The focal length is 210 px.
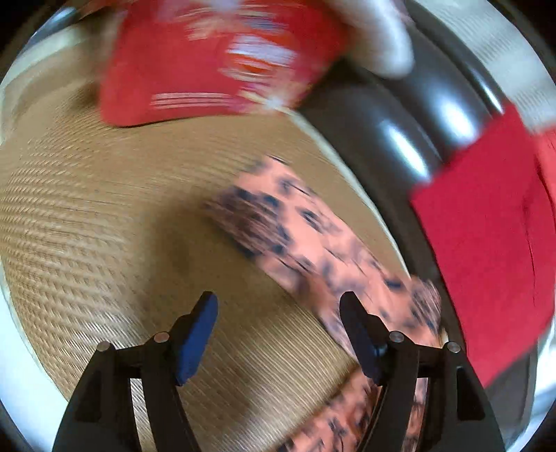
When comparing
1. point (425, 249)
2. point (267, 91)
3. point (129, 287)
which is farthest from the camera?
point (425, 249)

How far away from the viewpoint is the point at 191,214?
0.602 feet

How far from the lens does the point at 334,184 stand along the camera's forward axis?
31.0 centimetres

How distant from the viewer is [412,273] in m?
0.389

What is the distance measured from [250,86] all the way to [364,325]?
11.64 inches

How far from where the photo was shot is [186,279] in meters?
0.160

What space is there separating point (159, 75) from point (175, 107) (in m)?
0.056

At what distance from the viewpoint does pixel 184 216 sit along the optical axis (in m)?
0.179

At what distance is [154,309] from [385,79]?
1.677 feet

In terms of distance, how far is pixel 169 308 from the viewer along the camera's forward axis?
0.144m

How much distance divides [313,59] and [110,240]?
340 millimetres

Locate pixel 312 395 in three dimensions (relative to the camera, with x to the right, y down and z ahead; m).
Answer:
(0.035, 0.155, 0.167)

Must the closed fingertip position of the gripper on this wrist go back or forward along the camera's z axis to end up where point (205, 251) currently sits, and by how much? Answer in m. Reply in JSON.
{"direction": "forward", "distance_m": 0.047}

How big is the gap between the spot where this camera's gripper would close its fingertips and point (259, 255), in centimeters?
7.0

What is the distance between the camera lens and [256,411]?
0.459 feet

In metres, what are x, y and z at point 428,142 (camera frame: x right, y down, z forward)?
(0.304, -0.192, 0.314)

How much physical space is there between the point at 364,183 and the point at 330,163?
9.1 cm

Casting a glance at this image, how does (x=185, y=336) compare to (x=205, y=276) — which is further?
(x=205, y=276)

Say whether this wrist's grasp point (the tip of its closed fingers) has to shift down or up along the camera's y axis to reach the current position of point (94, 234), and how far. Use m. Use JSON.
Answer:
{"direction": "up", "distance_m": 0.038}

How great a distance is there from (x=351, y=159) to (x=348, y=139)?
3.9 cm

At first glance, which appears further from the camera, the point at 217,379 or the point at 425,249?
the point at 425,249

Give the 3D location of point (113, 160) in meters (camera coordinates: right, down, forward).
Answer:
(-0.165, -0.078, 0.157)

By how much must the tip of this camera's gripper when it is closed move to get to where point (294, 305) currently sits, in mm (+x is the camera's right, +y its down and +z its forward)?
(17, 30, 68)

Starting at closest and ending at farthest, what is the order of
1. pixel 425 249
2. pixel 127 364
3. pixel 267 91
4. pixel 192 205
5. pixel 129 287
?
1. pixel 127 364
2. pixel 129 287
3. pixel 192 205
4. pixel 267 91
5. pixel 425 249

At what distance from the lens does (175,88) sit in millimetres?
169

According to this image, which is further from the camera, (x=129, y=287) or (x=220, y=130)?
(x=220, y=130)

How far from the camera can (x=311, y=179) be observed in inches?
11.39
